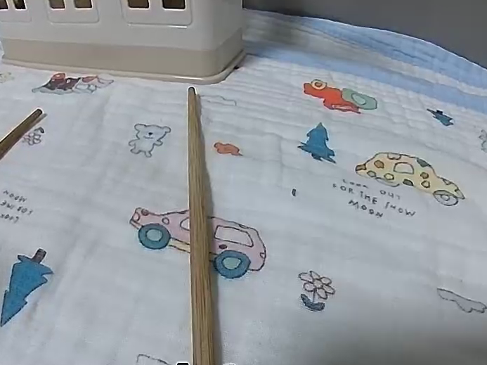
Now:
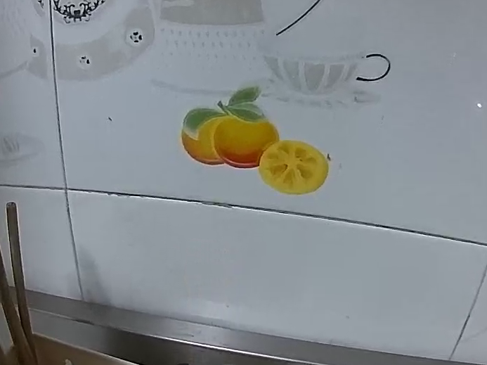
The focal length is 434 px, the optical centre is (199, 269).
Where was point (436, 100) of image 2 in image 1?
out of view
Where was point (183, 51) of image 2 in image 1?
out of view
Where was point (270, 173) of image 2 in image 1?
out of view
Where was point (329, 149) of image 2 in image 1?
out of view
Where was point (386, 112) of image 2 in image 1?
out of view
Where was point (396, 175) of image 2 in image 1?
out of view
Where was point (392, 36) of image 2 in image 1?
out of view
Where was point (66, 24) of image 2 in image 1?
out of view
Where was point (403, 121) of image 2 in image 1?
out of view
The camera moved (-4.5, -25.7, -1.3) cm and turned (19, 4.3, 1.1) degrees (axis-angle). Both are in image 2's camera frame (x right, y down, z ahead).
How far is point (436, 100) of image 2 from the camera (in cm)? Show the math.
Match in image 1: out of view, so can't triangulate
Estimated depth ≈ 22.5 cm
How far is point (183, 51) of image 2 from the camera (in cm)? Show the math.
Match in image 1: out of view, so can't triangulate
Estimated depth ≈ 25.4 cm
